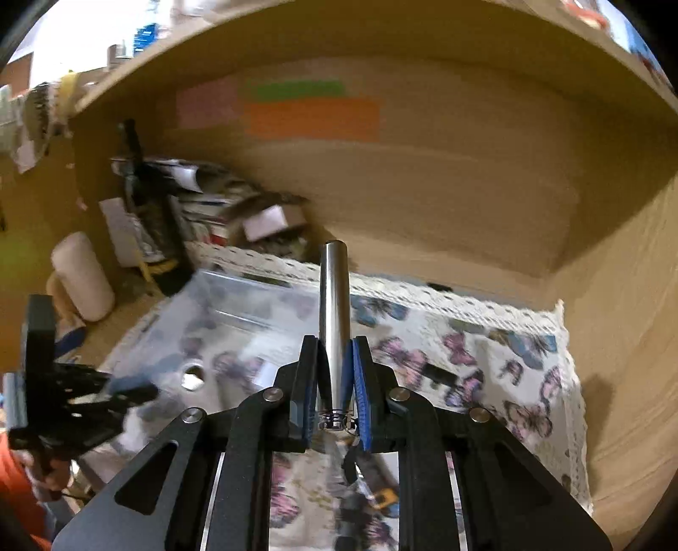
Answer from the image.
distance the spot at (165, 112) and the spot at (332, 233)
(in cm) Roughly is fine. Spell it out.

forty-four centimetres

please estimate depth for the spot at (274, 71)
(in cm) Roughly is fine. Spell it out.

twenty-nine centimetres

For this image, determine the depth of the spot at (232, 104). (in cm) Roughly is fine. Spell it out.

thirty-three centimetres

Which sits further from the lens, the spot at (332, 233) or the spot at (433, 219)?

the spot at (332, 233)

